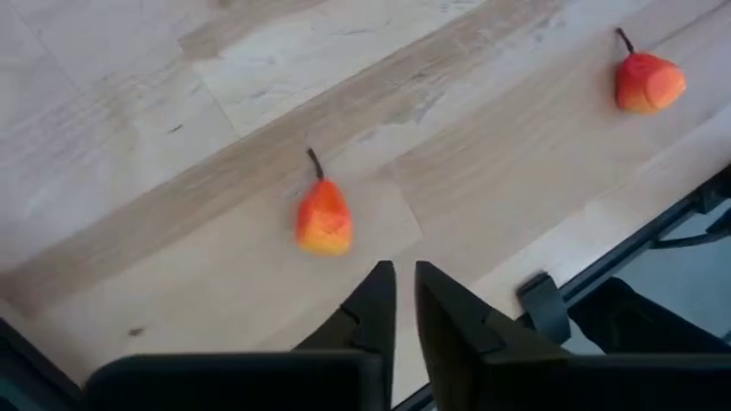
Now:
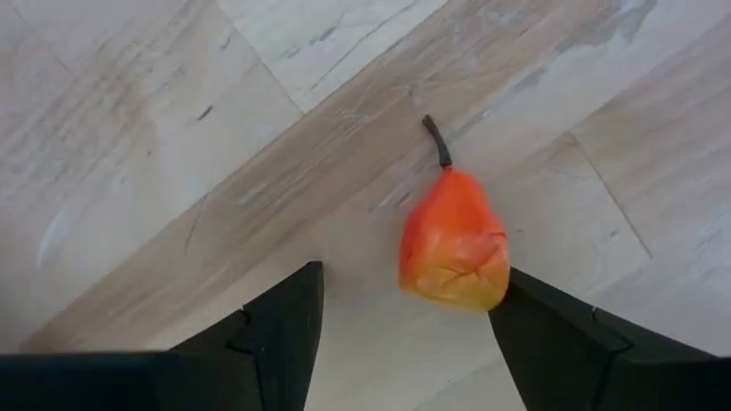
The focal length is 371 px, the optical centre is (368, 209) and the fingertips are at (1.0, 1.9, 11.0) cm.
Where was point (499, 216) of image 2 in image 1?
[348, 206]
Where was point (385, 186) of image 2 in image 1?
[285, 185]
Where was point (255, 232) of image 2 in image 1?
[199, 206]
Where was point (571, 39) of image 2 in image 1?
[389, 118]
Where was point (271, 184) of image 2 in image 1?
[213, 178]
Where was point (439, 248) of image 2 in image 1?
[314, 218]
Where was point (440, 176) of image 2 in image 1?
[317, 182]
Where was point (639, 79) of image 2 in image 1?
[421, 142]
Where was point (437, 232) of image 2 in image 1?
[314, 211]
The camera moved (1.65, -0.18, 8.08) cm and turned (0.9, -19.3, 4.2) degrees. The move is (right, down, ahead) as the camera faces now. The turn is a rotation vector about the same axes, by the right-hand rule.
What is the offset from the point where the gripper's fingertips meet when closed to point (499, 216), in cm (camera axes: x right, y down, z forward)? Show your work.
Same point in image 1: (348, 206)
Lens distortion: small
Corrected for the turn = (348, 206) rotated by (-0.9, 19.3, -4.2) degrees = (476, 209)
Shift in x = 476 − 499 = -23 px
Pixels from centre = 476 − 368 = 108 px
Depth = (focal length × move right − pixels from centre × move ahead) ÷ shift = (371 × 1.65 − 108 × 8.08) ÷ (-23) = (612.15 − 872.64) ÷ (-23) = -260.49 ÷ (-23) = 11.3 cm
Right of the camera = (x − centre x) × depth ÷ focal length = (499 − 368) × 11.3 ÷ 371 = 4.0 cm
Down from the camera = (y − centre y) × depth ÷ focal length = (216 − 209) × 11.3 ÷ 371 = 0.2 cm
From the fingertips = (right, down, depth) − fingertips = (4.0, 0.2, 11.3) − (1.0, 1.9, 11.0) = (3.0, -1.7, 0.3) cm
Between the fingers? maybe
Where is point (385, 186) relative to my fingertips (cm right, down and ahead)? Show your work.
Same point in image 1: (285, 185)
Lens distortion: small
Corrected for the turn = (285, 185) rotated by (-0.9, 19.3, -4.2) degrees = (410, 193)
Shift in x = 410 − 385 = 25 px
Pixels from centre = 410 − 368 = 42 px
Depth = (focal length × move right − pixels from centre × move ahead) ÷ shift = (371 × 1.65 − 42 × 8.08) ÷ 25 = (612.15 − 339.36) ÷ 25 = 272.79 ÷ 25 = 10.9 cm
Right of the camera = (x − centre x) × depth ÷ focal length = (385 − 368) × 10.9 ÷ 371 = 0.5 cm
Down from the camera = (y − centre y) × depth ÷ focal length = (186 − 209) × 10.9 ÷ 371 = -0.7 cm
From the fingertips = (right, down, depth) − fingertips = (0.5, -0.7, 10.9) − (1.0, 1.9, 11.0) = (-0.5, -2.6, -0.1) cm
Between the fingers? no
